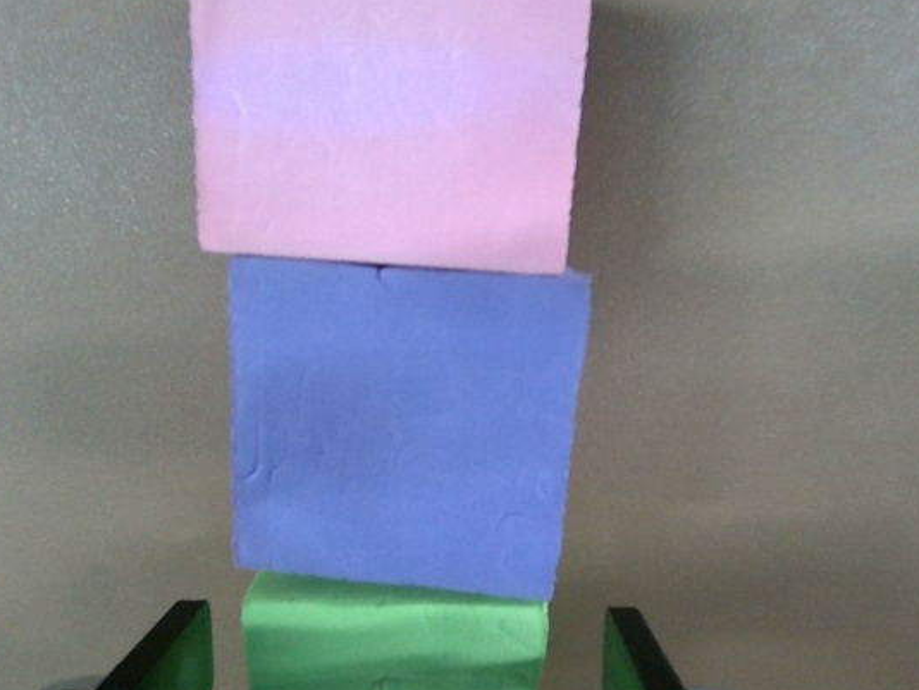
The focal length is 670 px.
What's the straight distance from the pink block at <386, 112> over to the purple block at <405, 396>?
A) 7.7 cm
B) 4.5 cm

B) 4.5 cm

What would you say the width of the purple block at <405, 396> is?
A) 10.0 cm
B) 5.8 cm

B) 5.8 cm

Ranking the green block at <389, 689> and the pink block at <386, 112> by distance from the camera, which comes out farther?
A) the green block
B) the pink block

A) the green block

